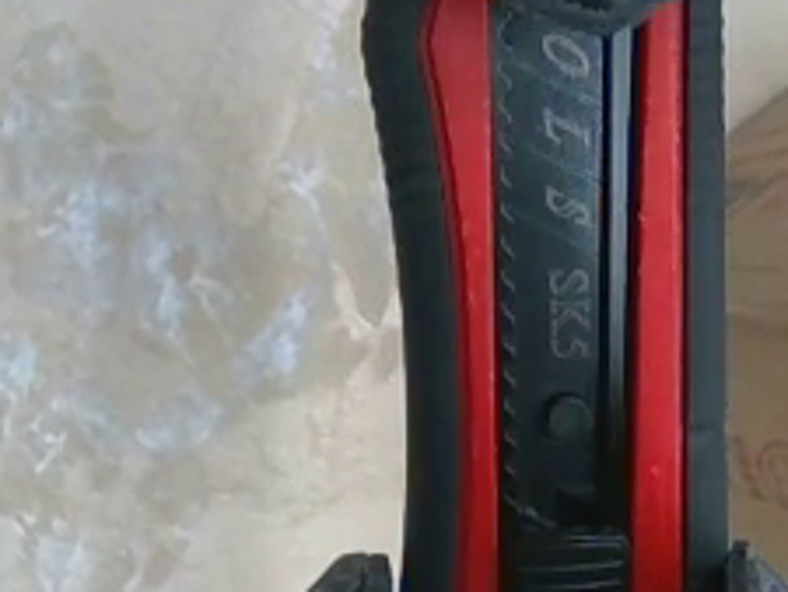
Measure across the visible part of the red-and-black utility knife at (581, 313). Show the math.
True size ≈ 3.1 cm
Endpoints: (403, 318), (722, 310)
Size in the image = √((722 − 403)² + (318 − 310)²) = 319 px
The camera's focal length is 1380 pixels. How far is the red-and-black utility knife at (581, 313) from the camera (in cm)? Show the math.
Depth = focal length × true size / size in the image = 1380 × 3.1 / 319 = 13.4 cm
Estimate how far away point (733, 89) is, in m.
0.442
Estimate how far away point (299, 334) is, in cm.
34.0
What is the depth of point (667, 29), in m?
0.124
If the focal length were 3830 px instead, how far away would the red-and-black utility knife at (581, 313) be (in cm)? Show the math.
Depth = focal length × true size / size in the image = 3830 × 3.1 / 319 = 37.2 cm
